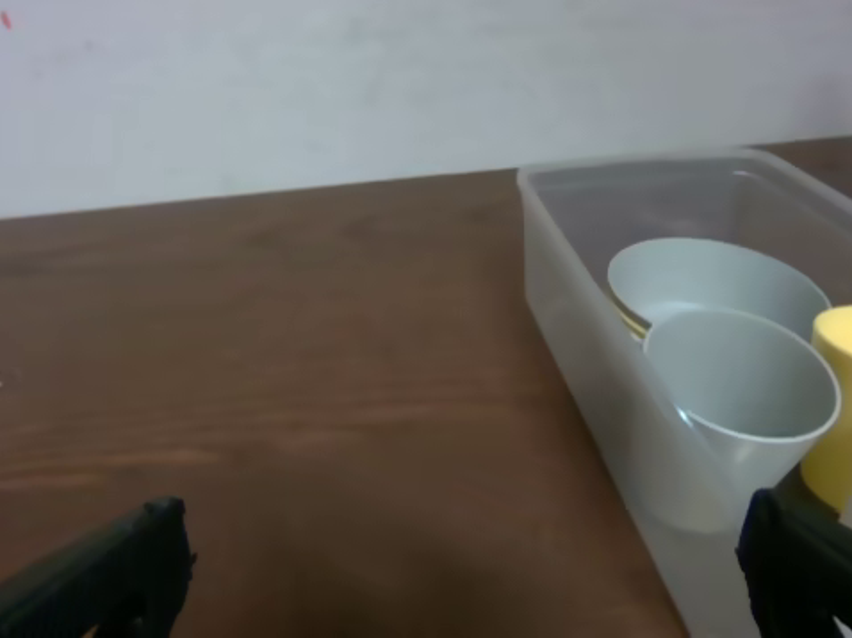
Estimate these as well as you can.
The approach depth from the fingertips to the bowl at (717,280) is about 274 mm.
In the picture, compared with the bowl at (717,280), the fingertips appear lower.
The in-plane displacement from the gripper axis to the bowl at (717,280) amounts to 170 mm to the right and 69 mm down.
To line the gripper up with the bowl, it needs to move 170 mm to the right.
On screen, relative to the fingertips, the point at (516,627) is lower.
